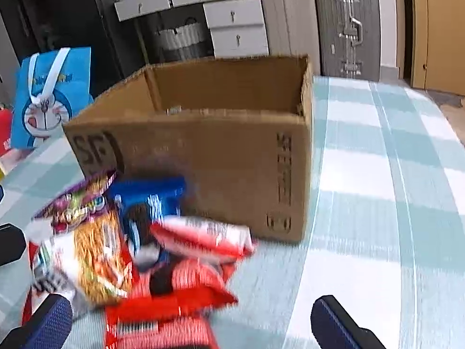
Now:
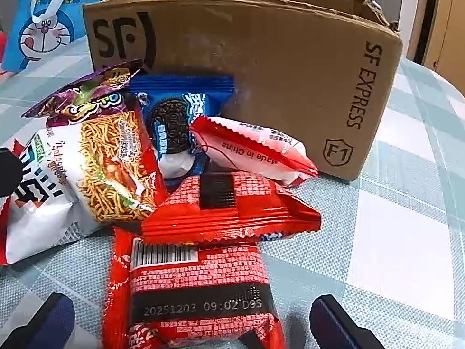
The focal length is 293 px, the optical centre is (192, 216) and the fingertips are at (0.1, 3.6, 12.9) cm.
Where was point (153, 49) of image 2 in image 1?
[121, 159]
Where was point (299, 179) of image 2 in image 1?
[232, 260]
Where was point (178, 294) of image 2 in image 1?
out of view
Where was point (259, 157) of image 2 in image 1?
[200, 248]
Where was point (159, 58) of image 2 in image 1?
[128, 164]
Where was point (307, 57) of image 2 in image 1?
[233, 155]
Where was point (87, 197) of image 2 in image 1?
[83, 289]
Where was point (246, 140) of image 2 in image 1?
[189, 236]
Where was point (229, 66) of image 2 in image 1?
[179, 166]
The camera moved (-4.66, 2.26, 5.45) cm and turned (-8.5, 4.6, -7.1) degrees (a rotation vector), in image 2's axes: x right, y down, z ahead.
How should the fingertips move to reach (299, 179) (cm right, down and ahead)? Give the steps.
Same point in image 1: (232, 260)
Lens distortion: small
Without the rotation = (232, 260) rotated by (8.5, -4.6, 7.1) degrees = (205, 219)
Shift in x = 205 - 299 = -94 px
Pixels from centre = 205 - 192 = 13 px
Depth = (focal length * move right - pixels from centre * move ahead) / shift = (293 * (-4.66) - 13 * 5.45) / (-94) = (-1365.38 - 70.85) / (-94) = -1436.23 / (-94) = 15.3 cm
Right of the camera: about 5.9 cm
Down from the camera: about -2.1 cm
Offset = (right, down, depth) - fingertips = (5.9, -2.1, 15.3) - (0.1, 3.6, 12.9) = (5.8, -5.7, 2.4) cm
Would the fingertips close on that exact spot? no
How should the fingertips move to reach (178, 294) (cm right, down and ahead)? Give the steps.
Same point in image 1: out of view, so can't triangulate
Depth: about 12.0 cm
Right of the camera = (x - centre x) * depth / focal length = (178 - 192) * 12.0 / 293 = -0.6 cm
Down from the camera = (y - centre y) * depth / focal length = (294 - 216) * 12.0 / 293 = 3.2 cm
Offset = (right, down, depth) - fingertips = (-0.6, 3.2, 12.0) - (0.1, 3.6, 12.9) = (-0.7, -0.4, -0.9) cm
Would the fingertips close on that exact spot? yes
